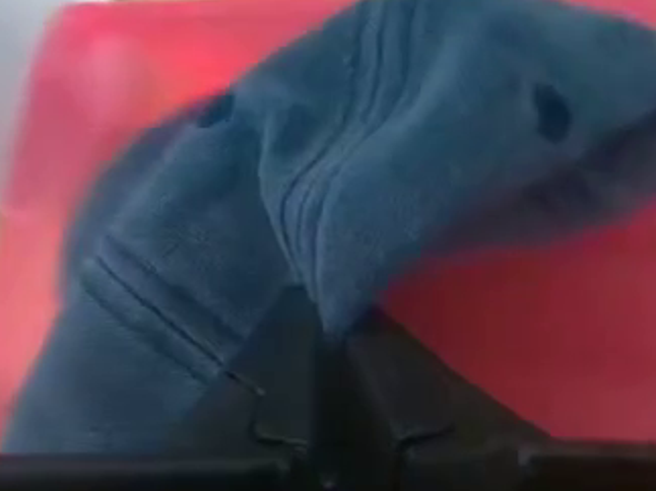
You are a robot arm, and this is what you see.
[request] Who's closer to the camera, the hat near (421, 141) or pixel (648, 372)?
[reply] the hat near (421, 141)
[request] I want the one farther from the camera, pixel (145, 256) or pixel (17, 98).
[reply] pixel (17, 98)
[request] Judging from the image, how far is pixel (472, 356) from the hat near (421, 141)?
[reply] roughly 12.4 cm
